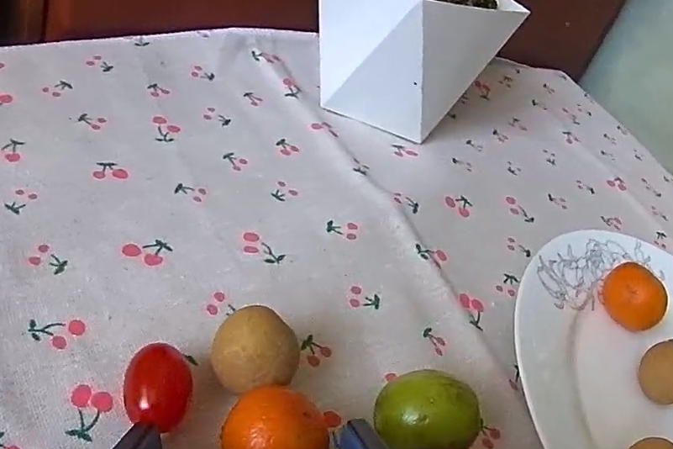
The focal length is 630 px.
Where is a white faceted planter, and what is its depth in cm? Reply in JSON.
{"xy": [403, 56], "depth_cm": 27.6}
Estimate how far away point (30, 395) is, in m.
0.17
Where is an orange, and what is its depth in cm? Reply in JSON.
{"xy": [275, 436], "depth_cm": 15.9}
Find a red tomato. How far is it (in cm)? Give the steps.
Location: (157, 386)
Endpoints: (124, 375), (192, 398)
Size in pixels = √((192 - 124)² + (398 - 375)²) = 72 px
True size ≈ 2.0 cm
Depth = focal length × true size / size in pixels = 630 × 2.0 / 72 = 17.5 cm
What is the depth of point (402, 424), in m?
0.18
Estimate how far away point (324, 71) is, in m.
0.32
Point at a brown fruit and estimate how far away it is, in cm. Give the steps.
Location: (256, 348)
Endpoints: (209, 356), (298, 340)
Size in pixels = √((298 - 209)² + (356 - 340)²) = 90 px
True size ≈ 2.6 cm
Depth = focal length × true size / size in pixels = 630 × 2.6 / 90 = 18.2 cm
